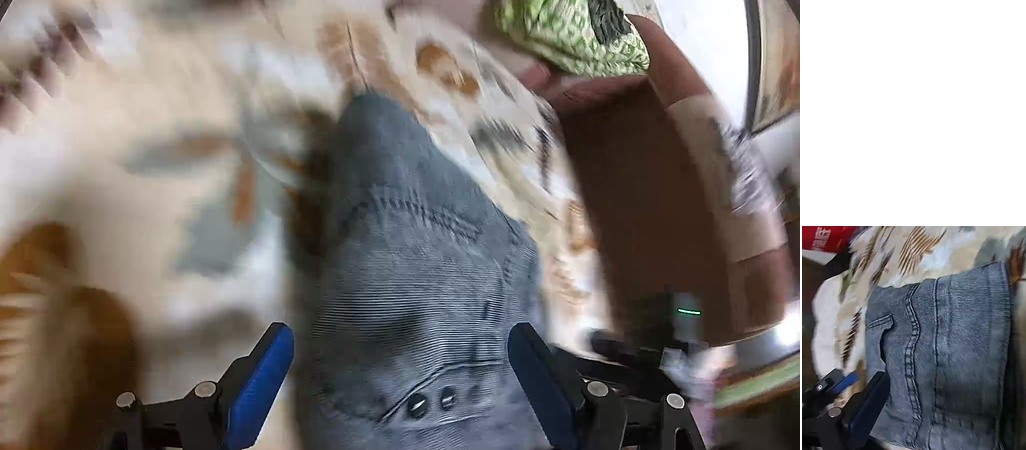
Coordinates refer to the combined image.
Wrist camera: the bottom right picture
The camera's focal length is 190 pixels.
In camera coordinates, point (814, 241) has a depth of 72 cm.
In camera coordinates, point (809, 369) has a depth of 126 cm.
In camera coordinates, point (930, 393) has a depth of 18 cm.
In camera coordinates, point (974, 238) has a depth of 22 cm.
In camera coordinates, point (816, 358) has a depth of 78 cm.
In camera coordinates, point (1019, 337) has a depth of 15 cm.
